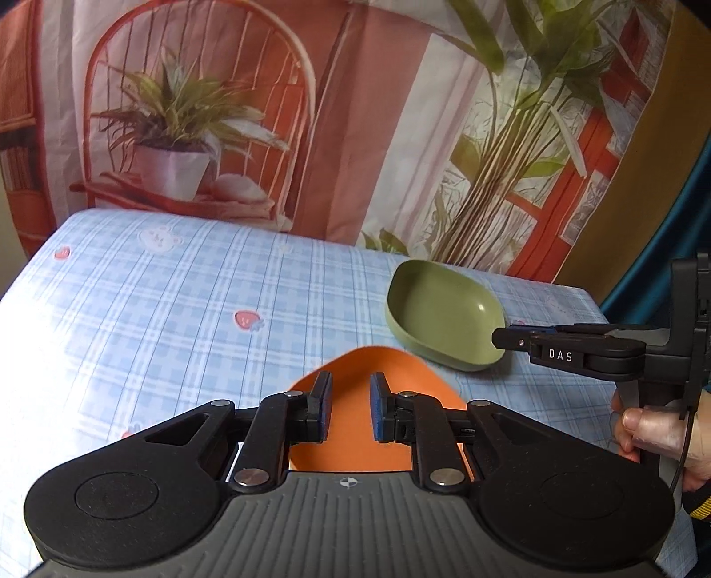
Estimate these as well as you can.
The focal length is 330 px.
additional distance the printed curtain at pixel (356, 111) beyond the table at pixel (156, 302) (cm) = 11
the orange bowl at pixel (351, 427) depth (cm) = 27
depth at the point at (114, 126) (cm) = 39
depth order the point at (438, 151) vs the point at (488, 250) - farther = point at (488, 250)
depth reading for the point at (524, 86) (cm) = 36
